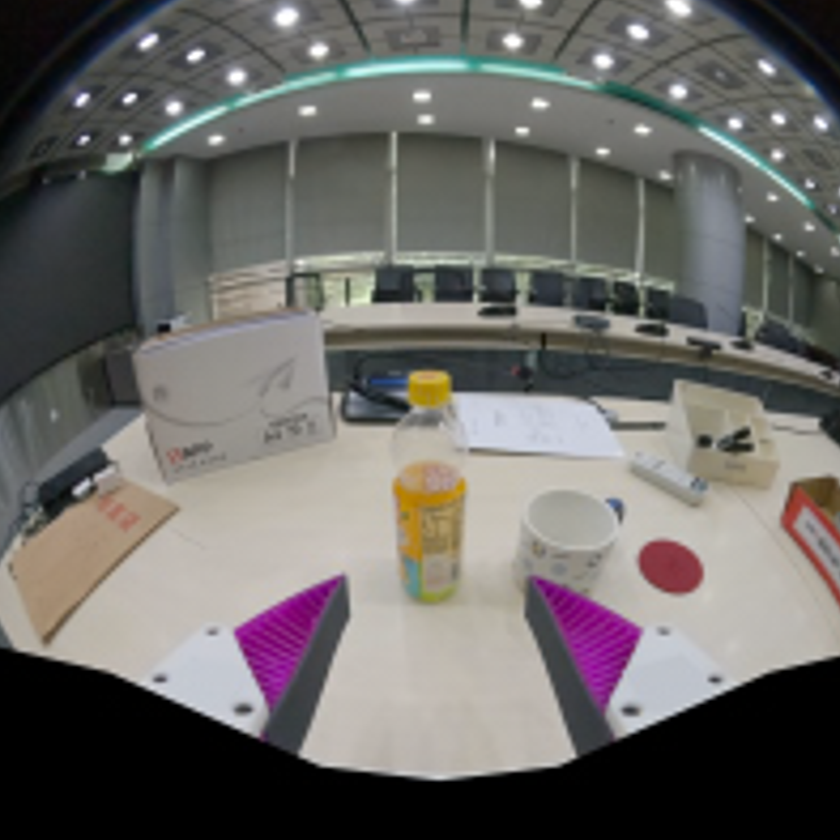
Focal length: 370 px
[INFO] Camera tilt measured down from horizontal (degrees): 24
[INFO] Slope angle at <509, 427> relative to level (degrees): 2
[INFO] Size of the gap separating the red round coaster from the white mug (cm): 5.6
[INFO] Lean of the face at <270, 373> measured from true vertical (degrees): 2
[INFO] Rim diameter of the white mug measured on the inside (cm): 8.7
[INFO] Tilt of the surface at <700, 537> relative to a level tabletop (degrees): 0
